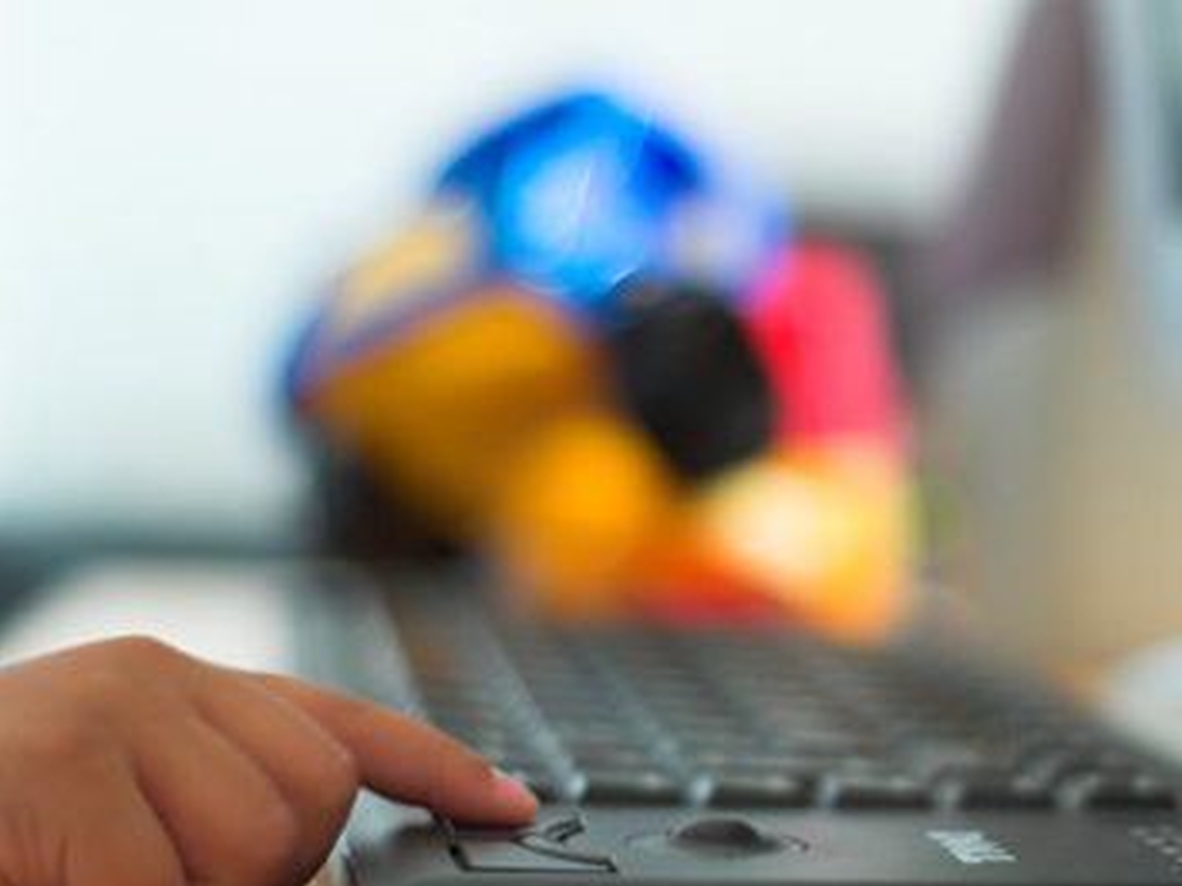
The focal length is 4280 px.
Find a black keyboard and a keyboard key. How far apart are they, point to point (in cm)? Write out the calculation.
Black keyboard: at (823, 830), depth ≈ 60.3 cm
Keyboard key: at (1116, 793), depth ≈ 63.4 cm
Offset in the image plane ≈ 4.4 cm
Depth offset = 63.4 - 60.3 = 3.1 cm
Total distance = sqrt(offset in the image plane^2 + depth offset^2) = sqrt(4.4^2 + 3.1^2) = 5.4 cm
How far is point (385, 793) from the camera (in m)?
0.596
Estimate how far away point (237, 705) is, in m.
0.577
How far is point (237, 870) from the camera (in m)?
0.570
